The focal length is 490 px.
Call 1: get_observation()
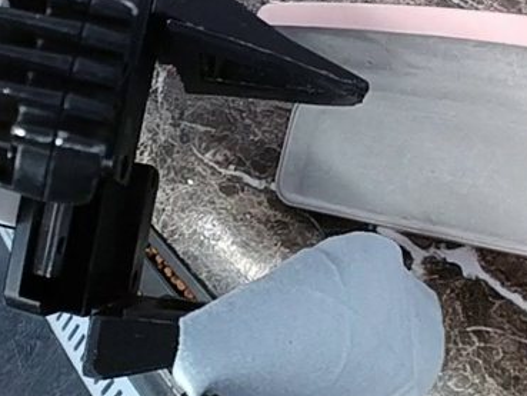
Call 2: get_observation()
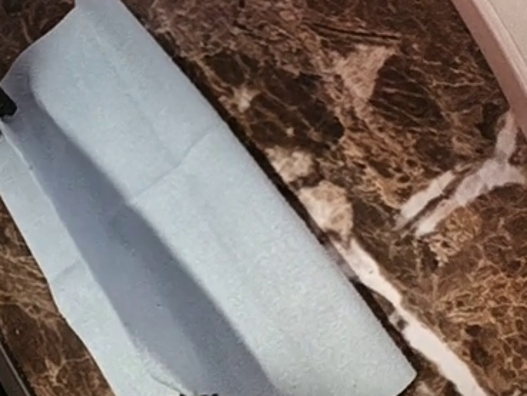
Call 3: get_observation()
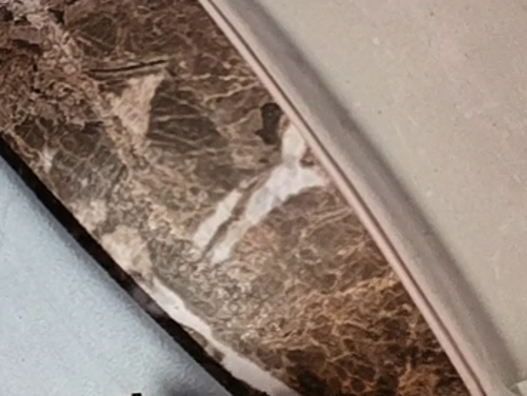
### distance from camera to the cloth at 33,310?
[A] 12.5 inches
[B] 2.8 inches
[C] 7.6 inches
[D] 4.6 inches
[D]

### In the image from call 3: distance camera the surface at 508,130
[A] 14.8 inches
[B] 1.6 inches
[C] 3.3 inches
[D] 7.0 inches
[C]

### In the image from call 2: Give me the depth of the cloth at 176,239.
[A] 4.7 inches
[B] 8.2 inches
[A]

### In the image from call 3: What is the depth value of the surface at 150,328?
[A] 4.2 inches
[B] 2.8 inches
[A]

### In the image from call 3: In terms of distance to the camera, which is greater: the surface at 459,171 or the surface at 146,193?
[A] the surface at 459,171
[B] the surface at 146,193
[B]

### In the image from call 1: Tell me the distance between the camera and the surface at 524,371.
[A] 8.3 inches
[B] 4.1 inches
[A]

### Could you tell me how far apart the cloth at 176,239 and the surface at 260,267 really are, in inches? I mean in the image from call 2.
0.9 inches

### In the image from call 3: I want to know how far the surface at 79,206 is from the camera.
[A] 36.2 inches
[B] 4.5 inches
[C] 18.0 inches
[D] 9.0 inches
[B]

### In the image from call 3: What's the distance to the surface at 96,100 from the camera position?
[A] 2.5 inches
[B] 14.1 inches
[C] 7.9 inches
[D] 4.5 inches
[D]

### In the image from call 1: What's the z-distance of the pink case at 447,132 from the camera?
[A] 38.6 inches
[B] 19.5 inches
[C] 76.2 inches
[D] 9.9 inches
[D]

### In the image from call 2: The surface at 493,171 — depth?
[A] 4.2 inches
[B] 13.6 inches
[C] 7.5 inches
[A]

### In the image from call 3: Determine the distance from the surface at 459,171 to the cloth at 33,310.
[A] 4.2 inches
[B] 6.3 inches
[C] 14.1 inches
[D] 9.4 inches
[A]

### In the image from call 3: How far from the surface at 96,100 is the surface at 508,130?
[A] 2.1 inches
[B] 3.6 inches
[B]

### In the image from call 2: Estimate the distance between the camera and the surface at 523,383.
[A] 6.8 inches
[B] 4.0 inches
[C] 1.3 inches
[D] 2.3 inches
[B]

